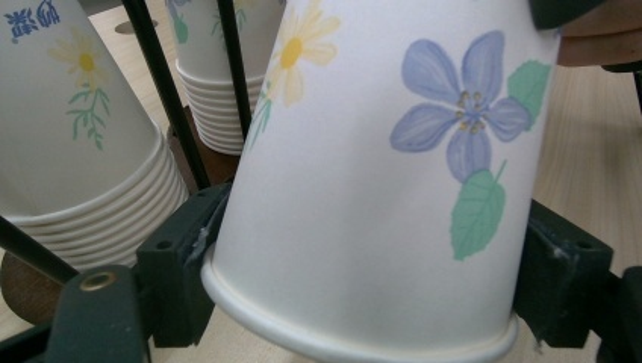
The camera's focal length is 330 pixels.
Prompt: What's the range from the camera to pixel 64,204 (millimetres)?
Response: 118 millimetres

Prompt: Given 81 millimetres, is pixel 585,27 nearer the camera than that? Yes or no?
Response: No

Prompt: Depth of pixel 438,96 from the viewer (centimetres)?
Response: 4.5 centimetres

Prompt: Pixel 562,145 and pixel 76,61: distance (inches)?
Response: 11.2 inches

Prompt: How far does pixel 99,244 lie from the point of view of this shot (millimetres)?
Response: 134 millimetres

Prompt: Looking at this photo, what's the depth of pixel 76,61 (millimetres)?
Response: 105 millimetres

